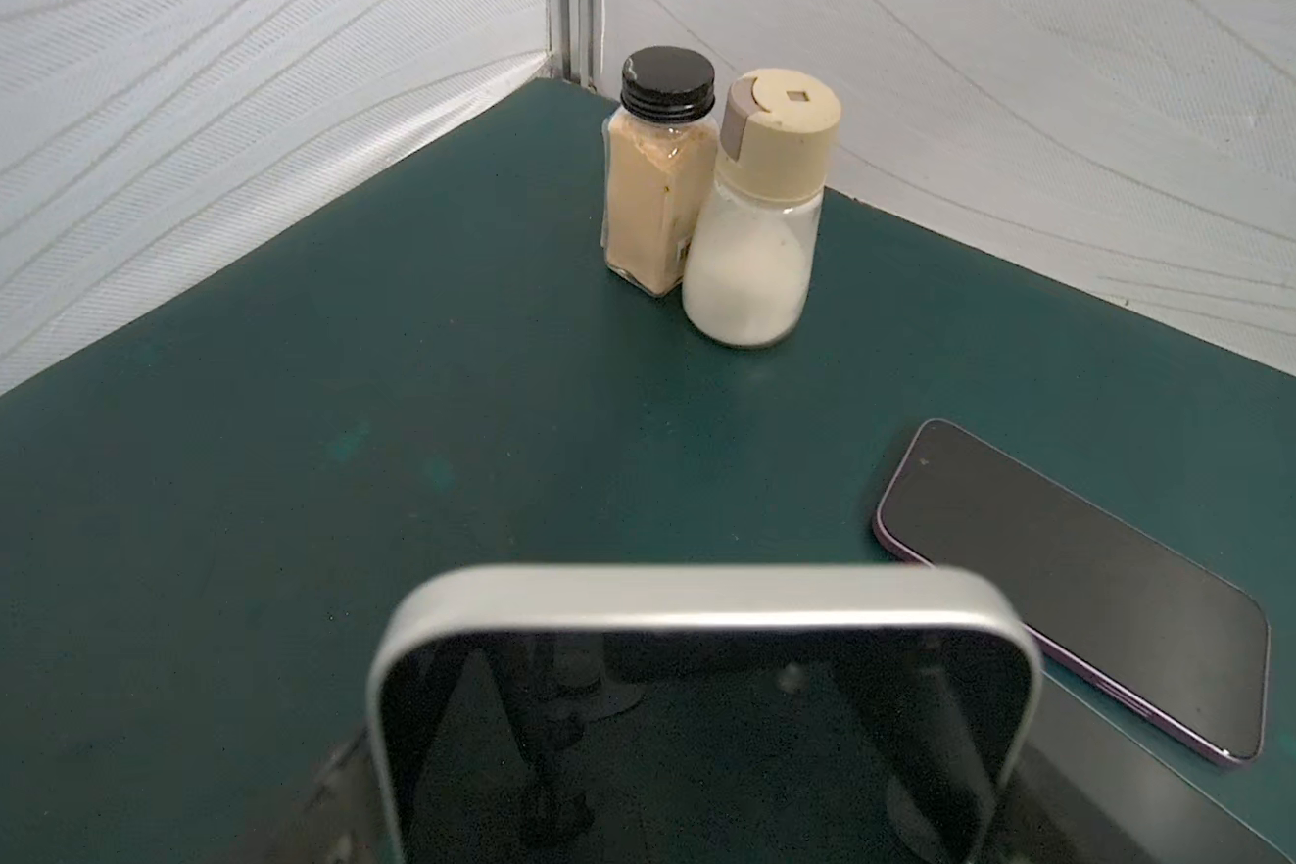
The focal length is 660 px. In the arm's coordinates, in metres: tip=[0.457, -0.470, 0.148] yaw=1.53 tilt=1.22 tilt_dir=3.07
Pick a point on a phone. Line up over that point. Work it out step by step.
Phone: pixel (1137, 616)
Spot straight below the gripper: (665, 758)
Gap right in the image ≈ 0.195 m
Gap up in the image ≈ 0.082 m
Image right, in the arm's axes = (cos(yaw), sin(yaw)) = (cos(1.53), sin(1.53)) = (0.041, 0.999)
Image up, in the arm's axes = (-sin(yaw), cos(yaw)) = (-0.999, 0.041)
Move = gap right × image right + gap up × image up = 0.195 × (0.041, 0.999) + 0.082 × (-0.999, 0.041) = (-0.074, 0.198) m
Goal = tip + move = (0.457, -0.470) + (-0.074, 0.198) = (0.383, -0.272) m
Distance to move = √((-0.074)² + 0.198²) = 0.211 m
Lined up before moving (within 0.02 m)? 0.211 ≥ 0.02, so no
